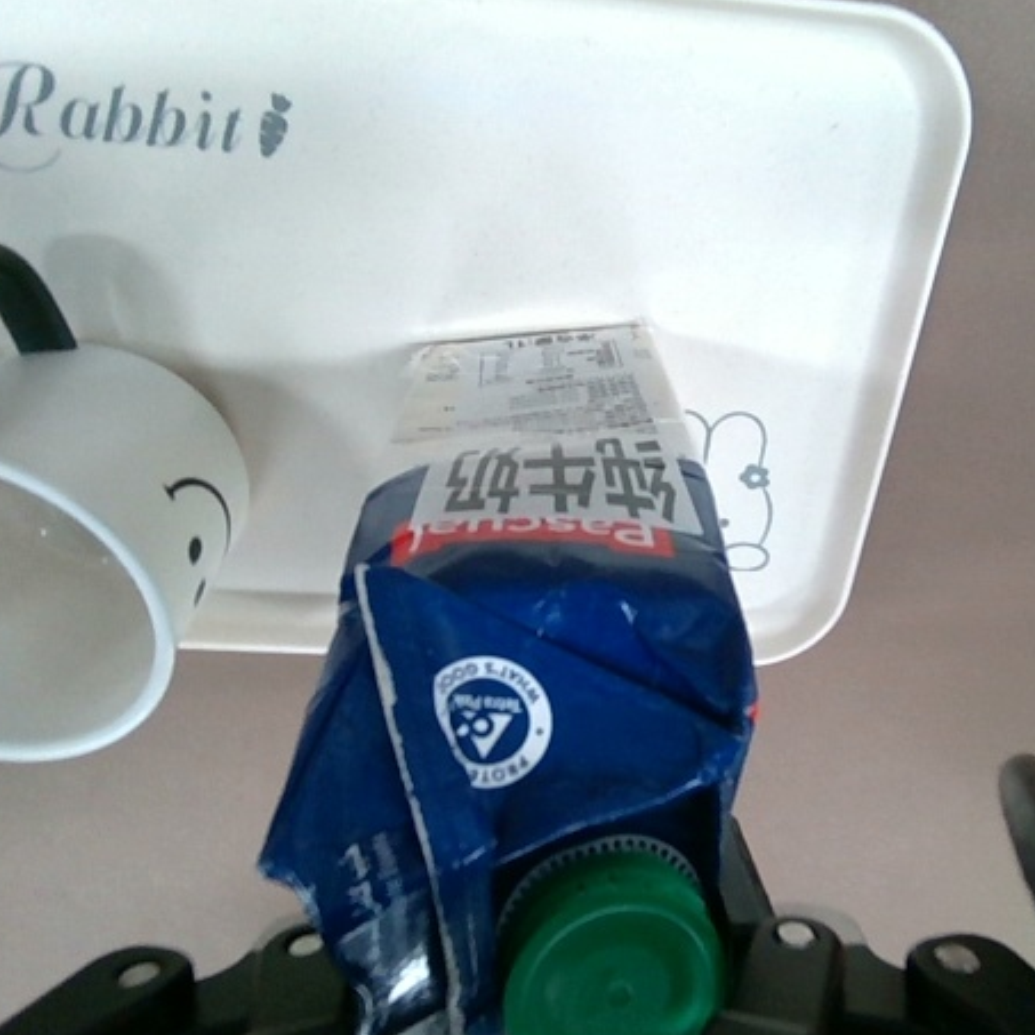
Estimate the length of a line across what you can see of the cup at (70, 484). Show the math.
Physical size ≈ 12.1 cm
Endpoints: (70, 334), (70, 755)
Apparent size = 755 - 334 = 421 px
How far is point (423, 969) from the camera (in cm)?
10.8
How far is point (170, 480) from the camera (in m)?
0.238
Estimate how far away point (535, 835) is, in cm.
11.0
